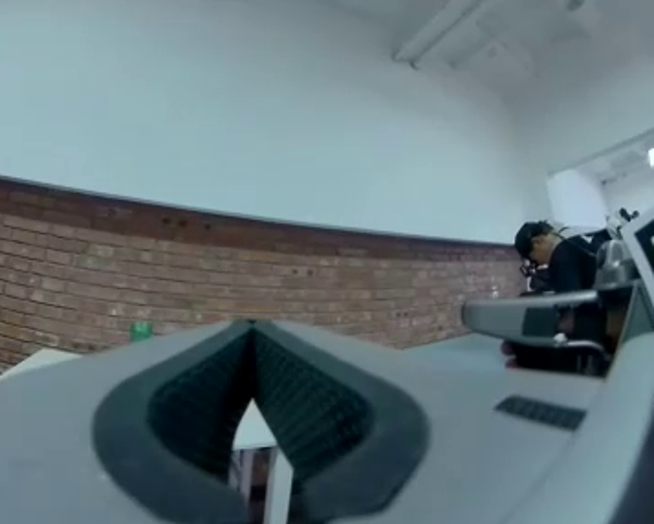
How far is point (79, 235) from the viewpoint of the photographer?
0.874 meters

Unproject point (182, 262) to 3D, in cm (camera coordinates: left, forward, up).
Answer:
(62.6, 111.6, -2.7)

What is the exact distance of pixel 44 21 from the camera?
0.543m

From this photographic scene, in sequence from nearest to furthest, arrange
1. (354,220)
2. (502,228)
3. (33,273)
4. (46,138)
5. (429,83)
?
(46,138) → (33,273) → (354,220) → (429,83) → (502,228)

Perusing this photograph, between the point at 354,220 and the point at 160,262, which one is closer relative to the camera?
the point at 160,262

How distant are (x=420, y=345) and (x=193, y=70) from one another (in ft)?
6.789

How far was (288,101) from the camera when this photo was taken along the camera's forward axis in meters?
1.268

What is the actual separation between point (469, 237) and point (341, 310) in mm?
1092

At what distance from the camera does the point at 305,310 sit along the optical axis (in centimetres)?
142.6

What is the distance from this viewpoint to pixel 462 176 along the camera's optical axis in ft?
6.542

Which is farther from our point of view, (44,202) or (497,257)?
(497,257)

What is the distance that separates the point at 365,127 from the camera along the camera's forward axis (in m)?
1.531

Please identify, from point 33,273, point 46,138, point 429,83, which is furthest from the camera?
point 429,83

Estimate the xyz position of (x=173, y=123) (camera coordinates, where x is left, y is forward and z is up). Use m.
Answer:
(0.654, 0.956, 0.583)

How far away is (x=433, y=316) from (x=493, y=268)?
90.0cm

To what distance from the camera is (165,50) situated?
91.4cm

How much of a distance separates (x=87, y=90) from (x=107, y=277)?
2.792ft

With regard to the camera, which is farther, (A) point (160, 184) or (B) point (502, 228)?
(B) point (502, 228)

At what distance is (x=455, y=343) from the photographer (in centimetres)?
187.0

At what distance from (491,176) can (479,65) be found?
46.77 inches

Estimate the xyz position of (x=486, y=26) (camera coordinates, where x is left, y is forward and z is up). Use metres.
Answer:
(-1.538, 1.788, 1.873)

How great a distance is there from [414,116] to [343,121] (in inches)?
26.56

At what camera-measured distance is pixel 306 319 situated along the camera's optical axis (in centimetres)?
143.0
